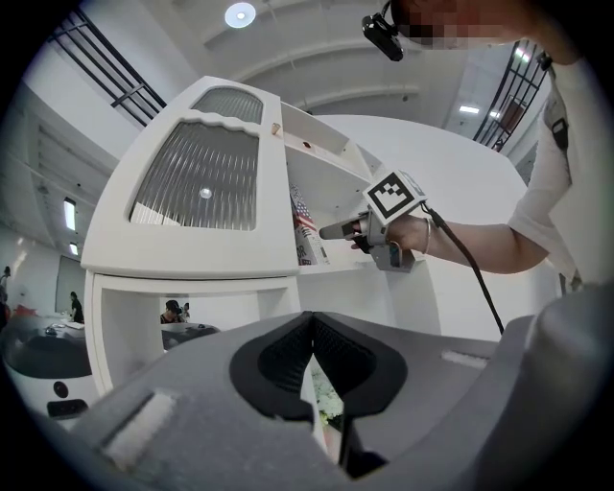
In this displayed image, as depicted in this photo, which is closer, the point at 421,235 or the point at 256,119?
the point at 421,235

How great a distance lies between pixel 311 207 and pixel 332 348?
58.5cm

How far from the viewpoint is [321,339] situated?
9.1 cm

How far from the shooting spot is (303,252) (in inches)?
14.58

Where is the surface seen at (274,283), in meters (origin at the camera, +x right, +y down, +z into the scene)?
(-0.047, 0.056, 0.196)

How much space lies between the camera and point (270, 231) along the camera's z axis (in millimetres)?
205

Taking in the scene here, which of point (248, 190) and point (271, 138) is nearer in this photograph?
point (248, 190)

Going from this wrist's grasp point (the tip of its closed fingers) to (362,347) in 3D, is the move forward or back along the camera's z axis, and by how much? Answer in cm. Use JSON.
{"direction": "back", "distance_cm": 4.9}

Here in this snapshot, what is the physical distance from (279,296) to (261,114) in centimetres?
46.1

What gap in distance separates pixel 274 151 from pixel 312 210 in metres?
0.37

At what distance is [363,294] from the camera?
2.281 feet

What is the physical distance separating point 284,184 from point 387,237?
0.20 meters

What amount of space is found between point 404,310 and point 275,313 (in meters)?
0.73

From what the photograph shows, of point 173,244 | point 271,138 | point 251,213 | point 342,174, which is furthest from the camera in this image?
point 342,174

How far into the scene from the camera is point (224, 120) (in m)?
0.23

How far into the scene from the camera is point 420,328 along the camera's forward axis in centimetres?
56.0

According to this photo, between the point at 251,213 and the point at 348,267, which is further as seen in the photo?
the point at 348,267

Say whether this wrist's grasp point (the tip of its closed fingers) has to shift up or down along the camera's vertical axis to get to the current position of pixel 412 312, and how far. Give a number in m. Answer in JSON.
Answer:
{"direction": "down", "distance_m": 0.301}

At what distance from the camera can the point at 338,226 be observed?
27.4cm

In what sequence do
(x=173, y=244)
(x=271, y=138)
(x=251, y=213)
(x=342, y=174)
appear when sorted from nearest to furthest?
(x=173, y=244) < (x=251, y=213) < (x=271, y=138) < (x=342, y=174)

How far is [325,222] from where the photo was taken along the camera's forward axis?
0.65 metres

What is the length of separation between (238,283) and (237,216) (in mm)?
94

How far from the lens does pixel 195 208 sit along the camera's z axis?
0.542 ft

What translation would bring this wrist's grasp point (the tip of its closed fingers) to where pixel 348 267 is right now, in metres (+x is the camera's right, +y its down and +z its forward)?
(0.077, -0.004, 0.187)

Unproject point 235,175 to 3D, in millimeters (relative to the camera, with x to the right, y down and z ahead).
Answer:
(-122, -114, 215)

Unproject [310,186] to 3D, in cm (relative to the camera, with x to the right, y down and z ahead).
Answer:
(0.6, -20.3, 49.2)

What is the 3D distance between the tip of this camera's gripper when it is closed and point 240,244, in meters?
0.13
